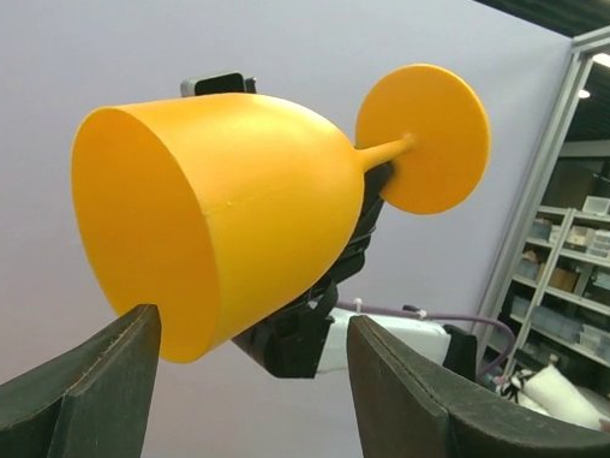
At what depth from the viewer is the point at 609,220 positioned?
4.49 m

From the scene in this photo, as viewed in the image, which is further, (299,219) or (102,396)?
(299,219)

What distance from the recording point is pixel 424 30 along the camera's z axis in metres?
0.86

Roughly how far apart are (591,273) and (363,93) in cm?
440.0

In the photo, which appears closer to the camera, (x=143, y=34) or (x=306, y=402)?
(x=143, y=34)

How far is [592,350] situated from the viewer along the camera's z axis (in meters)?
4.19

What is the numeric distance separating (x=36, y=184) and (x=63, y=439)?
802 mm

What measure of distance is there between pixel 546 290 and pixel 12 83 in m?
4.80

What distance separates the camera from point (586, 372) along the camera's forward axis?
4.26 m

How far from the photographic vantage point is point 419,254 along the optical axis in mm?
911

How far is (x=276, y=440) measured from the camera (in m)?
0.91

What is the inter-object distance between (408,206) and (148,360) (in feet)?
0.64

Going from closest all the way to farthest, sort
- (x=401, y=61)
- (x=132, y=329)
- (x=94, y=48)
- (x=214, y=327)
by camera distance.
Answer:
1. (x=132, y=329)
2. (x=214, y=327)
3. (x=94, y=48)
4. (x=401, y=61)

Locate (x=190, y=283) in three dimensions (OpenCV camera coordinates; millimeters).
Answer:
(-35, 16, 154)

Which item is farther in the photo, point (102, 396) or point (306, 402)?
point (306, 402)

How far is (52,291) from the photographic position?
794 mm

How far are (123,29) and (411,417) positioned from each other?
2.650 feet

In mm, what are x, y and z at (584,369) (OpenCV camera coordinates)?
(2205, 1123, 4281)

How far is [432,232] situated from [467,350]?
0.37m

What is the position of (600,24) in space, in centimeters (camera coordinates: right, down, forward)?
(168.2, -116.4, 318.6)

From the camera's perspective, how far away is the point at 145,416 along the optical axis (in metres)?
0.12

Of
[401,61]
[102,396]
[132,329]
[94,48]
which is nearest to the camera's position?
[102,396]

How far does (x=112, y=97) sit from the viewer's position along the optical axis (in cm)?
77.4
